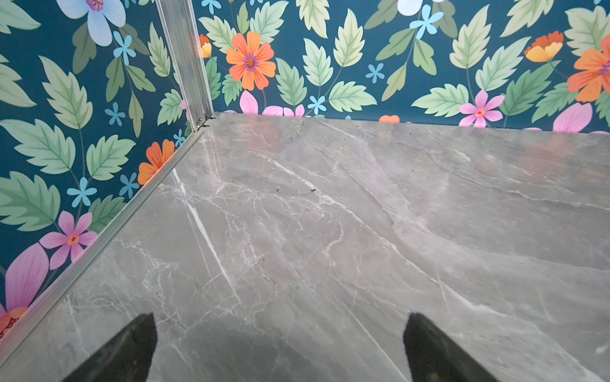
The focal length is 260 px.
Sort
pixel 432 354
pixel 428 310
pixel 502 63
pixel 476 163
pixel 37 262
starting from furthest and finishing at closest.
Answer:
pixel 502 63, pixel 476 163, pixel 37 262, pixel 428 310, pixel 432 354

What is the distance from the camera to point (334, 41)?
39.0 cm

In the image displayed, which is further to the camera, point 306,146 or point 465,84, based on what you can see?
point 465,84

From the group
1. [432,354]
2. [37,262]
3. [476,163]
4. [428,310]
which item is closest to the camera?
[432,354]

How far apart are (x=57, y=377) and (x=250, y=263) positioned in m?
0.15

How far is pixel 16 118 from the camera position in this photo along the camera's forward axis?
211 mm

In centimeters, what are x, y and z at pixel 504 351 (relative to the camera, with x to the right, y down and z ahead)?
(12.9, 9.8, 18.3)

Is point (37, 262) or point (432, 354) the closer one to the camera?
point (432, 354)

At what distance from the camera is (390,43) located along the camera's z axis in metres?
0.38

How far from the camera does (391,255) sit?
235 millimetres

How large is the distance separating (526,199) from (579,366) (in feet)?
0.51

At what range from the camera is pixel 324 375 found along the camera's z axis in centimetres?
16.9

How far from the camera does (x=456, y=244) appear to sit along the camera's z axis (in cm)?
24.5

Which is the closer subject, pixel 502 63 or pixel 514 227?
pixel 514 227

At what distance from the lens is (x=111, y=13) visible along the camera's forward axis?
0.28 metres

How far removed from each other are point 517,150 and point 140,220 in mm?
470

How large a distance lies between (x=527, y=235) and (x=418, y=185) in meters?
0.10

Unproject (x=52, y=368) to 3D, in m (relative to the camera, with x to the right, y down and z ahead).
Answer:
(-0.174, 0.115, 0.164)

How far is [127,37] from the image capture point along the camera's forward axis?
30.6 cm

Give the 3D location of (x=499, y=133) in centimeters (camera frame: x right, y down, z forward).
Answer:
(27.6, -7.8, 39.1)

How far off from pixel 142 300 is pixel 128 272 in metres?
0.04

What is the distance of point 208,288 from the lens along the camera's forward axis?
20.8cm

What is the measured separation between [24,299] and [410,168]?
0.44 meters
